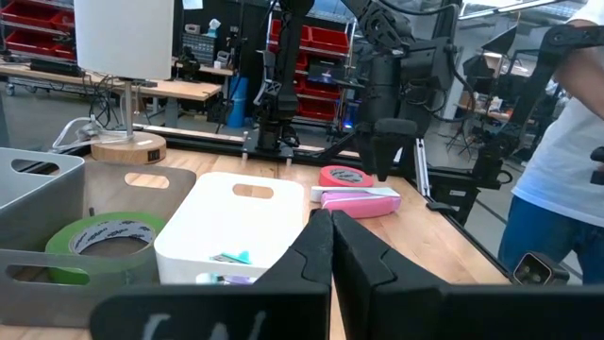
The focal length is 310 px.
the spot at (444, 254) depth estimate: 0.48 m
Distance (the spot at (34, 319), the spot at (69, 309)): 0.03 m
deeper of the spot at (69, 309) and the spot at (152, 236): the spot at (152, 236)
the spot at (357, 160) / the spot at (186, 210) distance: 0.58 m
